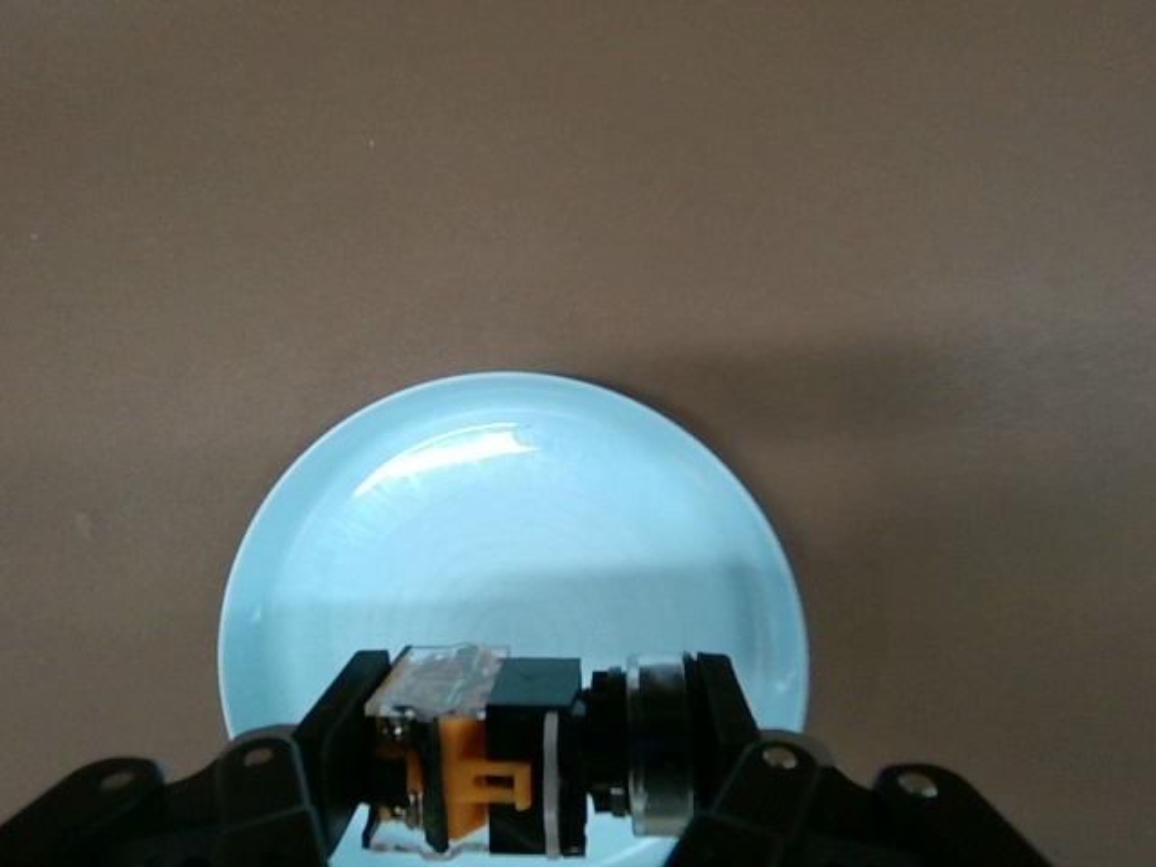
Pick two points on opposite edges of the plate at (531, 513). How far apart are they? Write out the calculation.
True size ≈ 17.0 cm
Edges: (238, 555), (781, 550)
Size in pixels = sqrt((781 - 238)^2 + (555 - 550)^2) = 543 px
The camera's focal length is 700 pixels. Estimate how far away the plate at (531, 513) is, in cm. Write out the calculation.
Distance = focal length * true size / size in pixels = 700 * 17.0 / 543 = 21.9 cm
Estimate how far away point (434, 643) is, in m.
0.232
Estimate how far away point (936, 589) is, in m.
0.229
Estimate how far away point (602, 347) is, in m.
0.231
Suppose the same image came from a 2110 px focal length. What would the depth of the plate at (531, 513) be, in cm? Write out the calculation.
Distance = focal length * true size / size in pixels = 2110 * 17.0 / 543 = 66.1 cm
